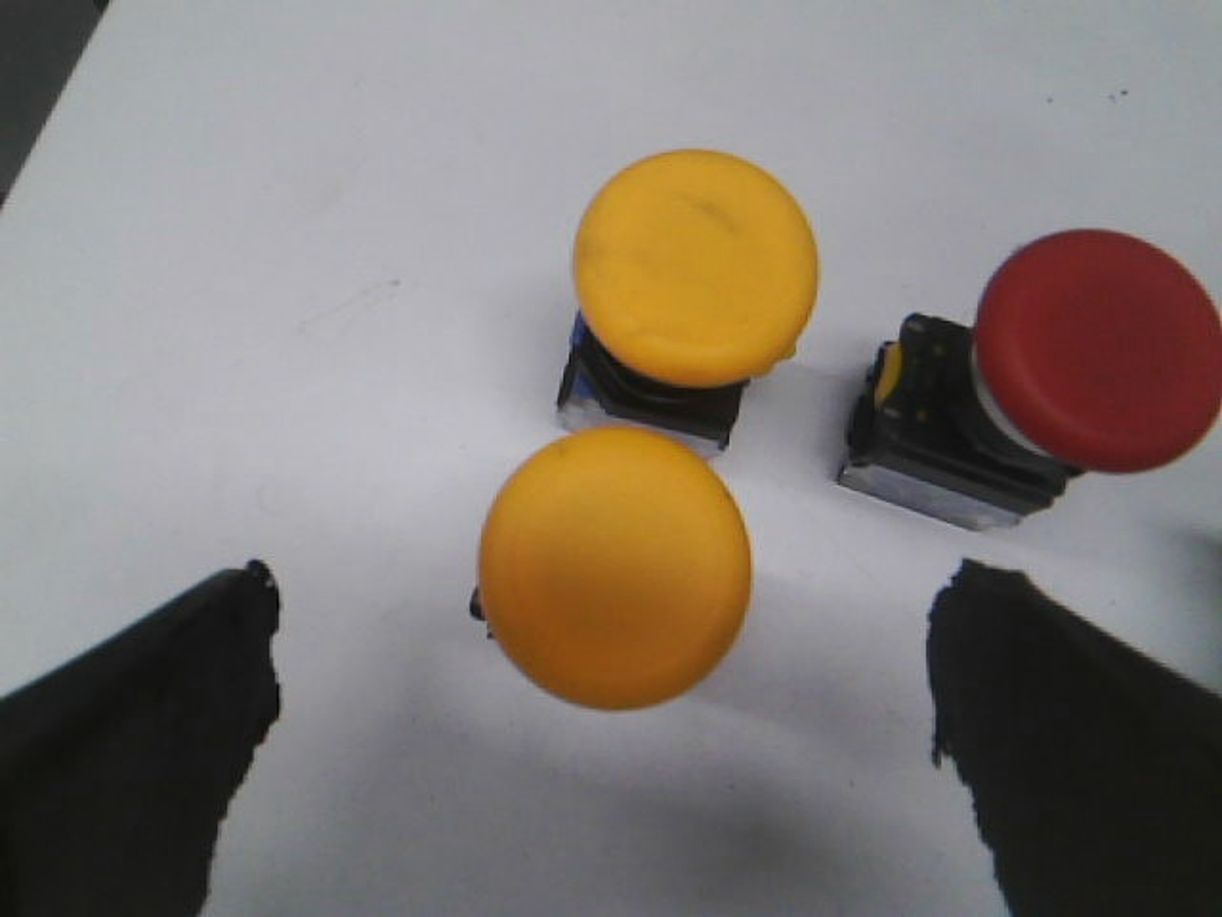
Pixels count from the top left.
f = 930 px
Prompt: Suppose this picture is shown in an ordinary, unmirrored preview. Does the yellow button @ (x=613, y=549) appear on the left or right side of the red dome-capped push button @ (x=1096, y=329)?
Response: left

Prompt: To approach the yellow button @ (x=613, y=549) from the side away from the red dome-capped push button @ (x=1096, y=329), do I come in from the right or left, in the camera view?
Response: left

